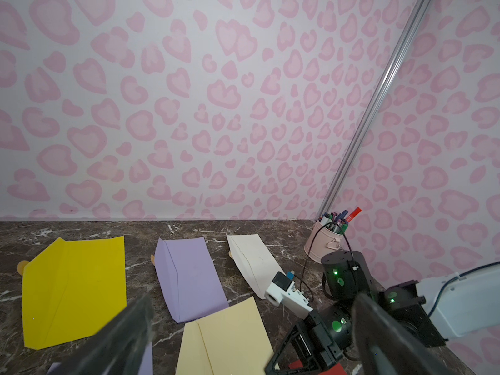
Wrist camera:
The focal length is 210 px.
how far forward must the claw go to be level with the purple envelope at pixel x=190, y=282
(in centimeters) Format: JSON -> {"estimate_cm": 26.4}
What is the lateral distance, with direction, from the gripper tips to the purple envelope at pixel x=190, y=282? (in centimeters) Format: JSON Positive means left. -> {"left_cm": 13.5}
